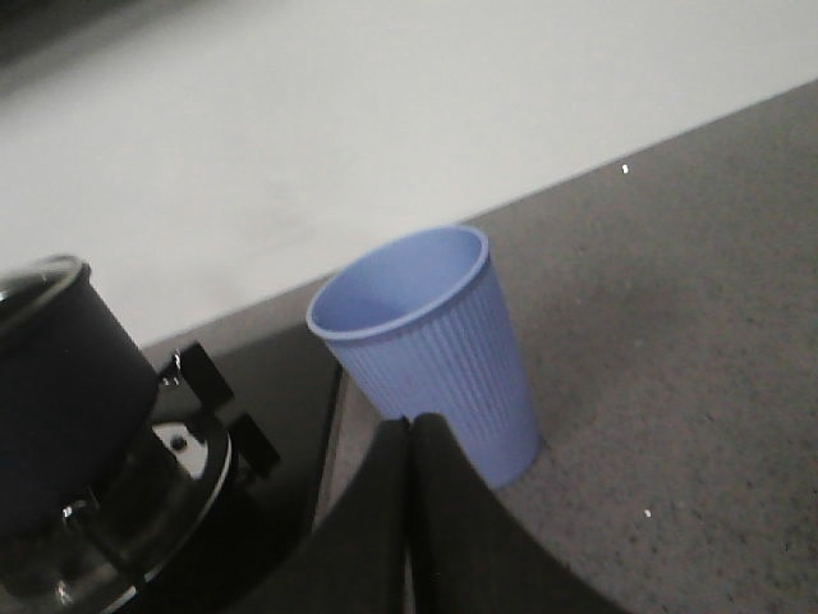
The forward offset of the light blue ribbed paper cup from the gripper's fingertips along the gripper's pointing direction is 4 inches.
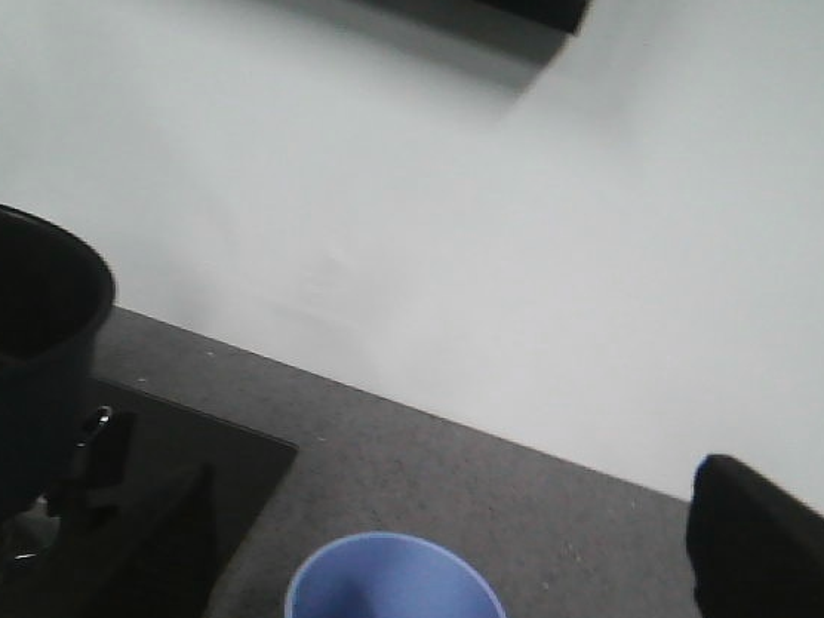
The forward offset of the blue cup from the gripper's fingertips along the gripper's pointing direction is 6 inches.
